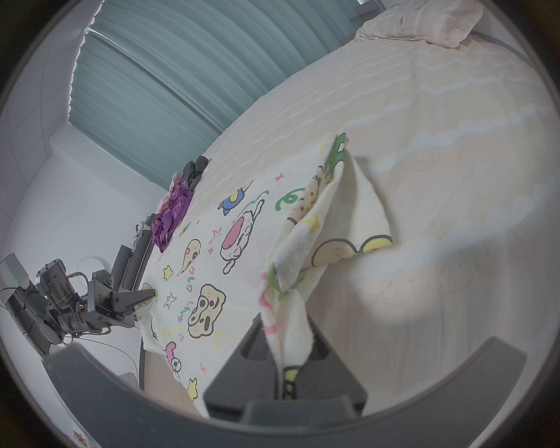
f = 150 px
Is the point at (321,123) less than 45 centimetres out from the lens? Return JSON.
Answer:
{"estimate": true}
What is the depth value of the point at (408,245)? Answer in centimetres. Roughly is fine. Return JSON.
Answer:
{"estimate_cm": 7}
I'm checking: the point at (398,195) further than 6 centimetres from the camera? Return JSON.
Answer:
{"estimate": true}
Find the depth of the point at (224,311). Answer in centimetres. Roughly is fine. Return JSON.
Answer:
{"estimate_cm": 10}
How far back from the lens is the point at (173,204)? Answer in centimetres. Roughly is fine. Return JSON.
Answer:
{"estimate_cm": 50}
